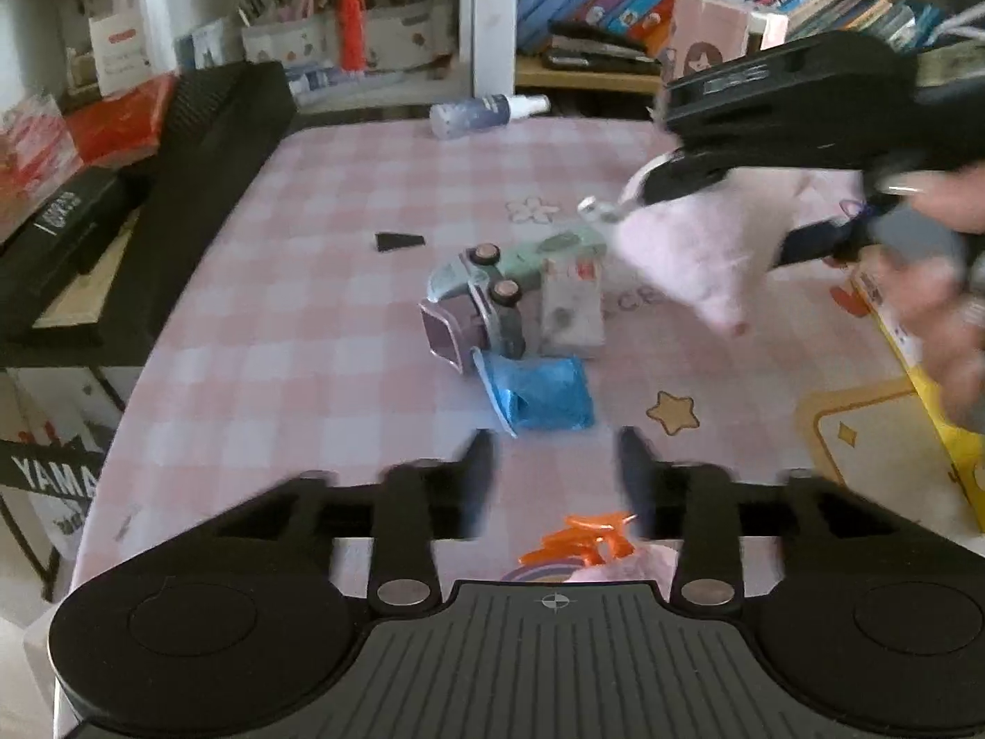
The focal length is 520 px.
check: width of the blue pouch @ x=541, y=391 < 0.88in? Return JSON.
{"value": false}

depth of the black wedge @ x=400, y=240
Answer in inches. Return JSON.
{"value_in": 13}

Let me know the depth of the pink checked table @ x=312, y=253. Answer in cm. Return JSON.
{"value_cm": 31}

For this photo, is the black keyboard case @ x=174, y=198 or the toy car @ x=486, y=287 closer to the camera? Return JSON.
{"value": "toy car"}

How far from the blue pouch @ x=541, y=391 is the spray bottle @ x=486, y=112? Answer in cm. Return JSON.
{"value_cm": 32}

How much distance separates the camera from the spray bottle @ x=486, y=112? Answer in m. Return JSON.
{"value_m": 0.45}

